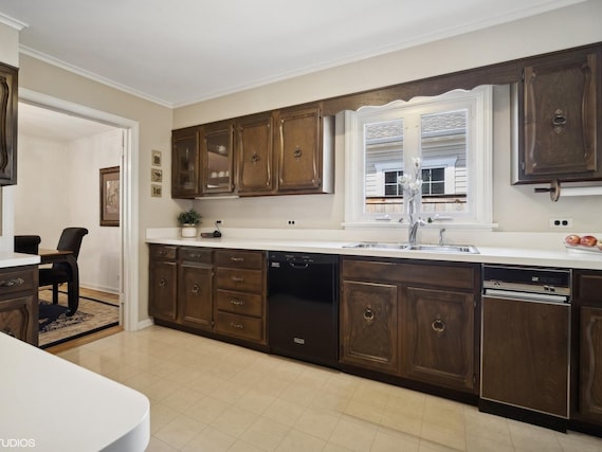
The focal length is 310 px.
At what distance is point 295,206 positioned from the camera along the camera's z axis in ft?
10.9

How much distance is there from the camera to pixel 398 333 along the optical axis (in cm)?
224

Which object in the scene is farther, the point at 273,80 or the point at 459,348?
the point at 273,80

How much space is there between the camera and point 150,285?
3.46 metres

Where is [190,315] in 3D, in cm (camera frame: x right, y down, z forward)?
(-114, 93, 316)

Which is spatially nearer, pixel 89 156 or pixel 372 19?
pixel 372 19

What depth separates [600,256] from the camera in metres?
1.88

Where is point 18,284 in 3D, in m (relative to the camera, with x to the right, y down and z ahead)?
(-1.91, 0.39, 2.01)

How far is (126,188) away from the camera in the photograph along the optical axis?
331cm

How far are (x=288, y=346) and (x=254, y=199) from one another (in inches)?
65.8

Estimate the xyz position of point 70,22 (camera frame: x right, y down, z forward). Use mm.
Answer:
(-1717, -1510, 2229)

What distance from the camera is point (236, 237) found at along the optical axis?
12.0 ft

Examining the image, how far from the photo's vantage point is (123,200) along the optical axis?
11.0 feet

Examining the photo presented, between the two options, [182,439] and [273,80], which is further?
[273,80]

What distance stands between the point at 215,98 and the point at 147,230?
67.0 inches

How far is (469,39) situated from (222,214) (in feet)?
9.56

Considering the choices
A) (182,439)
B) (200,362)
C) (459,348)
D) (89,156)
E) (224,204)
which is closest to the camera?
(182,439)

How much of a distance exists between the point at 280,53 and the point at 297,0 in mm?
678

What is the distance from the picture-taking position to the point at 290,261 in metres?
2.61

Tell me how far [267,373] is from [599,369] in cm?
205

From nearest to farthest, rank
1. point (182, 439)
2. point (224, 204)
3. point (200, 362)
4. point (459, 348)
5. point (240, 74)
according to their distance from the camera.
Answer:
1. point (182, 439)
2. point (459, 348)
3. point (200, 362)
4. point (240, 74)
5. point (224, 204)

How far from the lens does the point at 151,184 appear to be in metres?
3.53

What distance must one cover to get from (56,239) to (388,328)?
19.4 ft
